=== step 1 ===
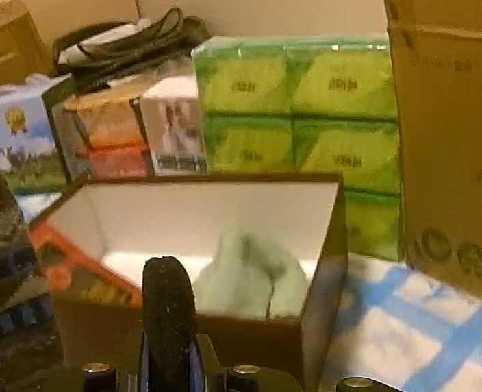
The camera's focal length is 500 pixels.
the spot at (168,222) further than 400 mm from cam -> Yep.
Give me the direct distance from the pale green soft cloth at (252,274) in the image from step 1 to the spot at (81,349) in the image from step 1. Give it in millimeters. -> roughly 189 mm
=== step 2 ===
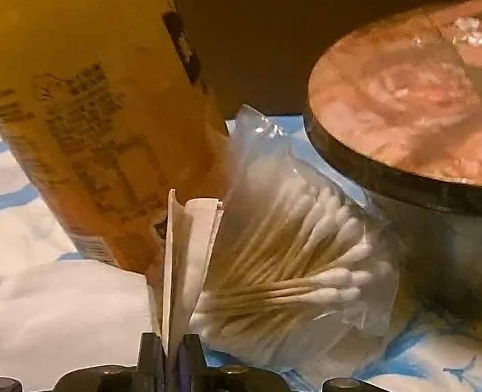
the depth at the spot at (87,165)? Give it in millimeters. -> Looks like 171 mm.
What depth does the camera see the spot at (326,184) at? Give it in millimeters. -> Roughly 171 mm from the viewpoint.
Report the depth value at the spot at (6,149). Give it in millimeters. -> Approximately 441 mm.
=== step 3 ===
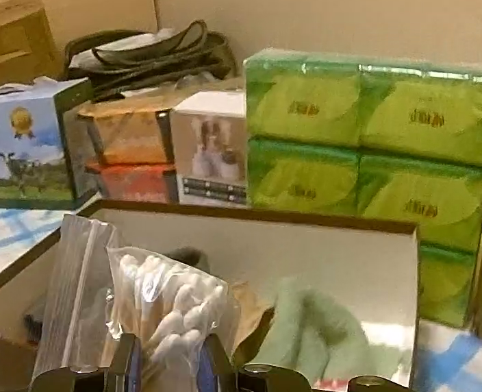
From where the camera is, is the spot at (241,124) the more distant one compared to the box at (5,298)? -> Yep.
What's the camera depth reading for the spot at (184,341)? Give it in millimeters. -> Maybe 129 mm.
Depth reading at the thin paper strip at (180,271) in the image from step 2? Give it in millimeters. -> I'd say 132 mm.
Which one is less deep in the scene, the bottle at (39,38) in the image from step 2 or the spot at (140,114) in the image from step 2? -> I'd say the bottle at (39,38) in the image from step 2.
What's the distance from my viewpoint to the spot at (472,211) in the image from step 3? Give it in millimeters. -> That's 444 mm.
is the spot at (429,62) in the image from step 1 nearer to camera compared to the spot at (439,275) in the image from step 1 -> Yep.
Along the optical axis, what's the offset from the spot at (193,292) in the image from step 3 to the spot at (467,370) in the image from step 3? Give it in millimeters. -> Around 278 mm deeper.
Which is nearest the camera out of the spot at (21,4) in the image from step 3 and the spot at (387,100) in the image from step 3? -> The spot at (387,100) in the image from step 3, I think.
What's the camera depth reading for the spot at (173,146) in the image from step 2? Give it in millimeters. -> It's 183 mm away.
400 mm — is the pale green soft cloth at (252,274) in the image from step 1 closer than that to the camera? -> Nope.
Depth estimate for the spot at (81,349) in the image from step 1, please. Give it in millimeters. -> Looks like 420 mm.
